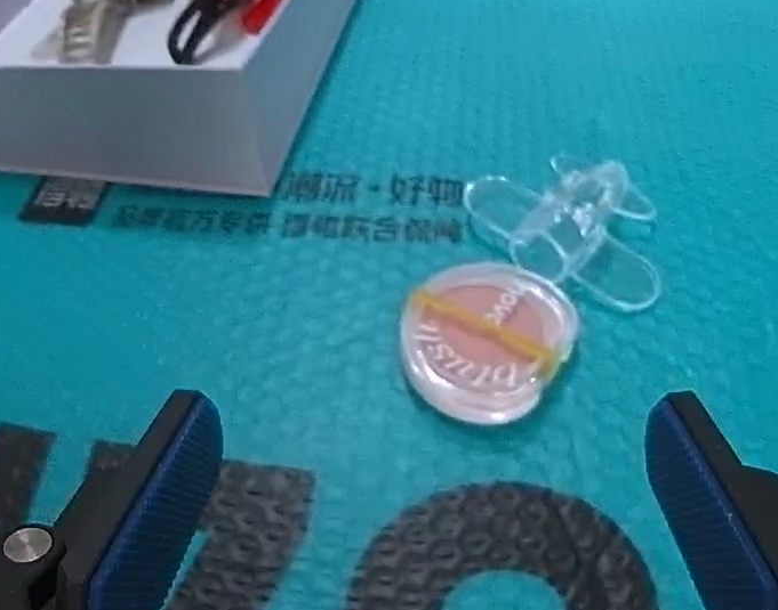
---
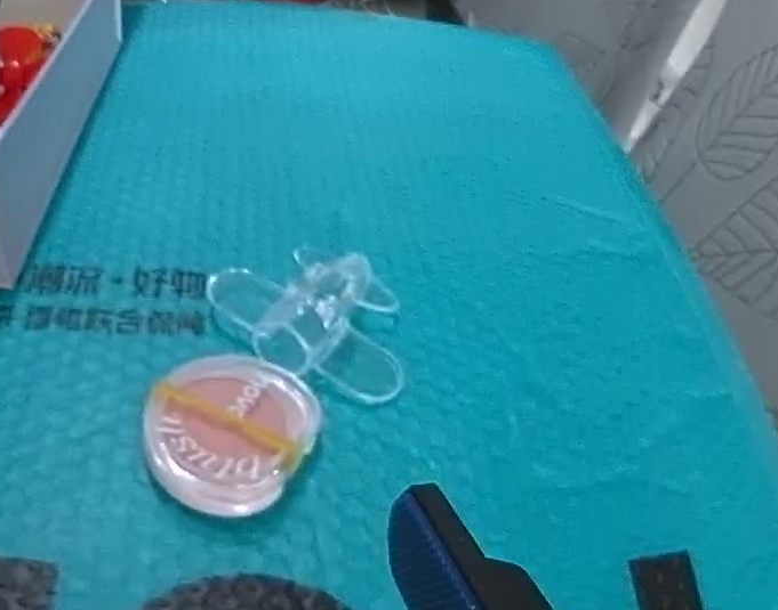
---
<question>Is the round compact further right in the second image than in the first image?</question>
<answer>no</answer>
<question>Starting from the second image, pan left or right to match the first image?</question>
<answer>left</answer>
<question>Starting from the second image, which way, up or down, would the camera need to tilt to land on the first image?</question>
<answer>down</answer>
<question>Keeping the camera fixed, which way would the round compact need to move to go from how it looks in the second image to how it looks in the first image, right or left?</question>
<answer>right</answer>
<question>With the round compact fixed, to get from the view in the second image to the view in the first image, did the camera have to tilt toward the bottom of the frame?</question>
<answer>yes</answer>
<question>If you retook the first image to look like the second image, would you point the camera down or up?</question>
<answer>up</answer>
